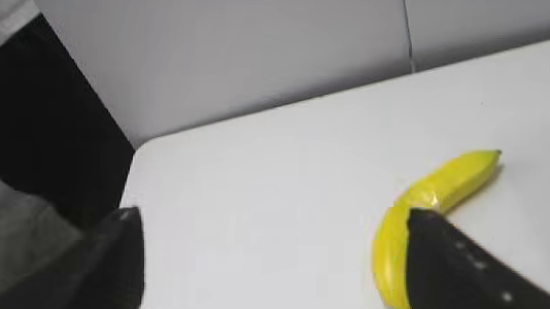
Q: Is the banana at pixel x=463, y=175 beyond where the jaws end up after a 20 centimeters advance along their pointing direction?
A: yes
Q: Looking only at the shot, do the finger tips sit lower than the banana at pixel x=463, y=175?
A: yes
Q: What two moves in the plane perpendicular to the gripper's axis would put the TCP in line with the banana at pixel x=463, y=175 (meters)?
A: right by 0.168 meters; down by 0.133 meters
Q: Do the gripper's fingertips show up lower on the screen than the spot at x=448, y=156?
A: yes
